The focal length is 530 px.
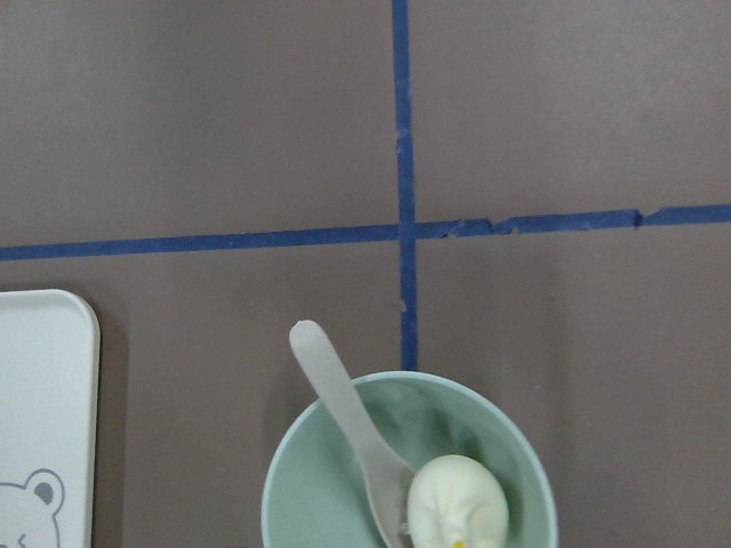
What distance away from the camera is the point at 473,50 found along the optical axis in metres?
0.32

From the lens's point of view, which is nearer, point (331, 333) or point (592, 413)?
point (592, 413)

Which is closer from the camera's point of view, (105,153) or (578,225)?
(578,225)

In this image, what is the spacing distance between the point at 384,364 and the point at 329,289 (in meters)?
0.06

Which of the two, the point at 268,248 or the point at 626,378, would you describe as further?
the point at 268,248

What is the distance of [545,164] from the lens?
0.30 m

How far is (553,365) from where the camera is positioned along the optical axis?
0.952 feet

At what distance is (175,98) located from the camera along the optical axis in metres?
0.36

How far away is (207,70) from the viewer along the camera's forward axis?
1.178 feet

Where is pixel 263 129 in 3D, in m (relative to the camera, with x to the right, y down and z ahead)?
(-0.068, -0.093, 0.344)

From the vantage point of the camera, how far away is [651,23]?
0.986ft

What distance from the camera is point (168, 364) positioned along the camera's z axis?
33.8 centimetres

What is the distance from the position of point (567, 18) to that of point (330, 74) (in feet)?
0.48

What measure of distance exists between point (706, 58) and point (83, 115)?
0.40 m

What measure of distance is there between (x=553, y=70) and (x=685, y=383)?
189 millimetres

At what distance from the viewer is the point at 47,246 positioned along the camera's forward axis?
1.208 feet

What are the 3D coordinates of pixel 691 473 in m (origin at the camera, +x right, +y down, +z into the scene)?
(0.167, 0.103, 0.270)

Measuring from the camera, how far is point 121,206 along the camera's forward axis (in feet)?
1.18

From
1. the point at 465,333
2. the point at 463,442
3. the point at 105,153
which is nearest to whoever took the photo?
the point at 463,442

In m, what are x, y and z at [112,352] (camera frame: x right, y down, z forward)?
(-0.167, 0.053, 0.347)

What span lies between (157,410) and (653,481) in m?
0.29

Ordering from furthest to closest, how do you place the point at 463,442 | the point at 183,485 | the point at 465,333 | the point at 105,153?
the point at 105,153, the point at 183,485, the point at 465,333, the point at 463,442

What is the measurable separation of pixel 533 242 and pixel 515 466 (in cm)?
12.2
